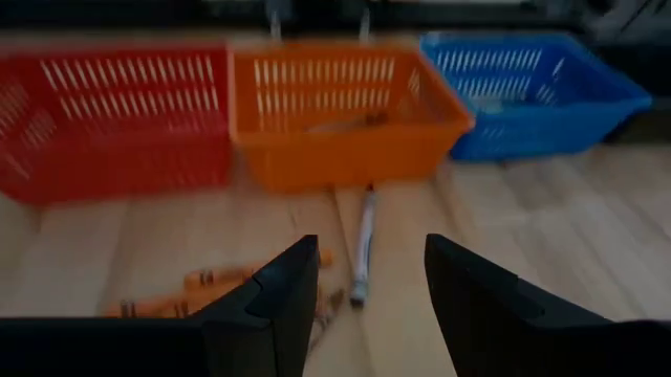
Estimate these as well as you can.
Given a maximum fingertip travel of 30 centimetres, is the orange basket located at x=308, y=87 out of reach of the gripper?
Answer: No
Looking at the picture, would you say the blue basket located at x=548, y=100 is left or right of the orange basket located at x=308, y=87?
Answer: Right
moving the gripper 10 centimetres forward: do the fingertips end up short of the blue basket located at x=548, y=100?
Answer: Yes
